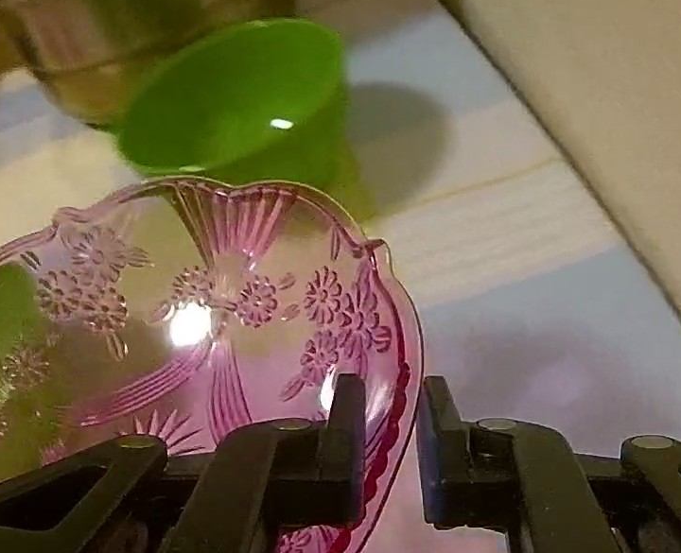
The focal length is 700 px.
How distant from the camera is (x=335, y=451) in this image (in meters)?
0.10

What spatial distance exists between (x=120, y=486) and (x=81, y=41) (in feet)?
1.60

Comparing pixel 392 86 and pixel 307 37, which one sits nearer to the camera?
pixel 307 37

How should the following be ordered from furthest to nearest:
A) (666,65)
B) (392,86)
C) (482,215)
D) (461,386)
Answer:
(392,86) > (482,215) > (461,386) > (666,65)

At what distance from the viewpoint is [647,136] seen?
11.69 inches

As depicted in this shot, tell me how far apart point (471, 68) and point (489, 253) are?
17.9cm

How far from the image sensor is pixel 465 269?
37.0 cm

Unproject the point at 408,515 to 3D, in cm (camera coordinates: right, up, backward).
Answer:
(2.8, -10.2, -28.9)

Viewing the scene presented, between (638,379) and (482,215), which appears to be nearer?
(638,379)

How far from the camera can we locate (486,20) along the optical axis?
49.1 centimetres

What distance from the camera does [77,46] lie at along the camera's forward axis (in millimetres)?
495

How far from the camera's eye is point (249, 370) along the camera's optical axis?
0.20 metres

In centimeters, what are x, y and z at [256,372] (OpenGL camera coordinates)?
(-2.4, -2.8, -20.3)

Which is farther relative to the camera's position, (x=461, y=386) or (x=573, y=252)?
(x=573, y=252)

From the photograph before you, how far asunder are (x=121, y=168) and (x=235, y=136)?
0.372 feet

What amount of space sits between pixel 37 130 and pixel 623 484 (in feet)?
2.15

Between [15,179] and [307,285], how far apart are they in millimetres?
482

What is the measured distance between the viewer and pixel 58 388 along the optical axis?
8.60 inches

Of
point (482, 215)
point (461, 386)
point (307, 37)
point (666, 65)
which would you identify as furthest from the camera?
point (307, 37)

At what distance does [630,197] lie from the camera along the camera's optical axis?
1.126 ft

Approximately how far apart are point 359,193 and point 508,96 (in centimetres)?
12.4

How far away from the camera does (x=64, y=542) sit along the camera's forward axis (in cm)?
6.6

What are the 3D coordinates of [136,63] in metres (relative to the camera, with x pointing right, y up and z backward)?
(-0.157, 0.159, -0.506)
